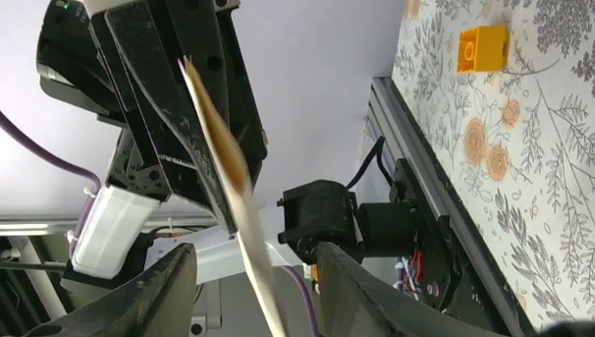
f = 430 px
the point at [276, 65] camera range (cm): 69
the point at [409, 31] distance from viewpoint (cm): 54
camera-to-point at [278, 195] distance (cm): 84
